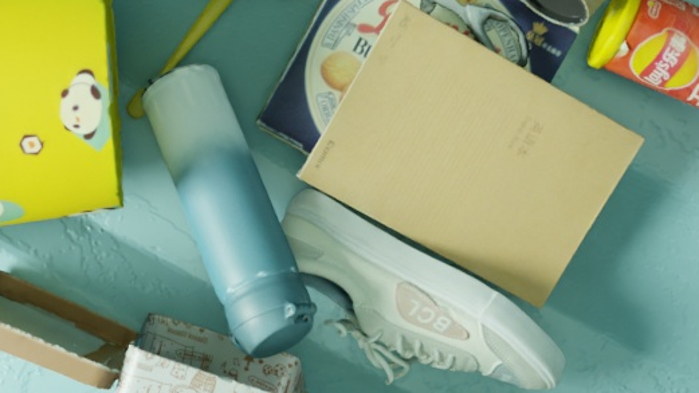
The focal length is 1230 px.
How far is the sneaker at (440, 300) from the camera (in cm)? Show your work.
Edges: (281, 219), (560, 375)
True span parallel to the image plane ~ 23.9 cm
Apparent span = sqrt((560 - 281)**2 + (375 - 219)**2) = 320 px
Depth = focal length * true span / apparent span = 1230 * 23.9 / 320 = 91.9 cm
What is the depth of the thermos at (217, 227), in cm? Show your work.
Edges: (169, 72), (286, 352)
True span parallel to the image plane ~ 22.3 cm
Apparent span = sqrt((286 - 169)**2 + (352 - 72)**2) = 303 px
Depth = focal length * true span / apparent span = 1230 * 22.3 / 303 = 90.5 cm
